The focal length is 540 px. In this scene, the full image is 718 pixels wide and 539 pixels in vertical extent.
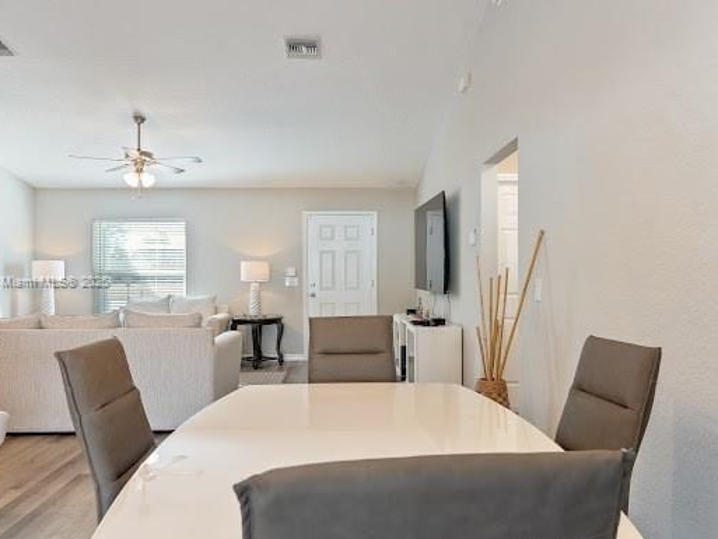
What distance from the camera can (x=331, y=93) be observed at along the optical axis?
16.1 feet

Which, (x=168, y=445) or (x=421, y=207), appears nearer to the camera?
(x=168, y=445)

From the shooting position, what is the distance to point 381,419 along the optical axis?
5.50 ft

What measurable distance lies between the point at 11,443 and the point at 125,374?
9.29 feet

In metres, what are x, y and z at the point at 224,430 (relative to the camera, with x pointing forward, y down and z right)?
(1.54, 0.47, -0.39)

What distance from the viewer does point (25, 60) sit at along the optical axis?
4.28m

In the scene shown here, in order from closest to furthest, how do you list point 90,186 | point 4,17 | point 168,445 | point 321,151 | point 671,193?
point 168,445
point 671,193
point 4,17
point 321,151
point 90,186

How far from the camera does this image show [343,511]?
1.71 ft

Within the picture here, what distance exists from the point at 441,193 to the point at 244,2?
92.9 inches

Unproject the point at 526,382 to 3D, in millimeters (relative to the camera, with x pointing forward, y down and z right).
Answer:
(3210, 682, 1007)

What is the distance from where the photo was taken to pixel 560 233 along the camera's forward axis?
270cm

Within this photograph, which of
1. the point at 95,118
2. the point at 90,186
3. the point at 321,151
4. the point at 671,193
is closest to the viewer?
the point at 671,193

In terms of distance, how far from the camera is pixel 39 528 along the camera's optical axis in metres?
2.46

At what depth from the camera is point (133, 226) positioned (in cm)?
741

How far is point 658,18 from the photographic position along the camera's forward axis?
6.08 ft

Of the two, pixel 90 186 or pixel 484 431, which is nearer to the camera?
pixel 484 431

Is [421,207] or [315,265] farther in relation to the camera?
[315,265]

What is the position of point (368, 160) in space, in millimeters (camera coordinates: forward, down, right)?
(6506, -1317, 116)

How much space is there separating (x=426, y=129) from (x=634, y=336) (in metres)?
4.09

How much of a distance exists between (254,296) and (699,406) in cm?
602

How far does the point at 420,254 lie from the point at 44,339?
374cm

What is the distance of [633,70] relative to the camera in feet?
6.61

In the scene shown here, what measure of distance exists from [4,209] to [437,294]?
543cm
